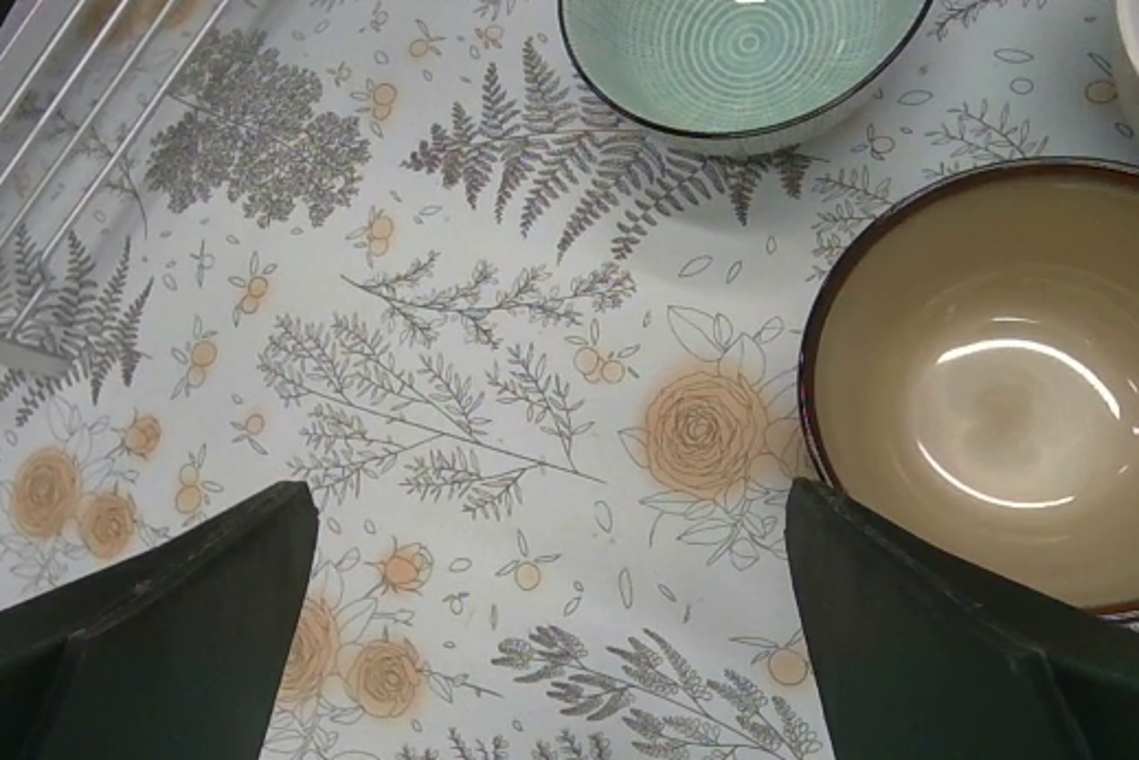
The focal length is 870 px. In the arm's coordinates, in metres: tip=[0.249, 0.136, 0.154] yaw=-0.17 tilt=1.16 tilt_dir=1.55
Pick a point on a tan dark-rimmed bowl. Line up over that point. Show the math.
Tan dark-rimmed bowl: pixel (1030, 352)
Spot straight below the gripper: (699, 554)
Gap right in the image ≈ 0.101 m
Gap up in the image ≈ 0.053 m
Image right, in the arm's axes = (cos(yaw), sin(yaw)) = (cos(-0.17), sin(-0.17)) = (0.986, -0.169)
Image up, in the arm's axes = (-sin(yaw), cos(yaw)) = (0.169, 0.986)
Move = gap right · image right + gap up · image up = 0.101 · (0.986, -0.169) + 0.053 · (0.169, 0.986) = (0.109, 0.035) m
Target = tip + move = (0.249, 0.136) + (0.109, 0.035) = (0.358, 0.171) m
Length of the move = √(0.109² + 0.035²) = 0.114 m
Lined up before the move (within 0.02 m)? 0.114 ≥ 0.02, so no
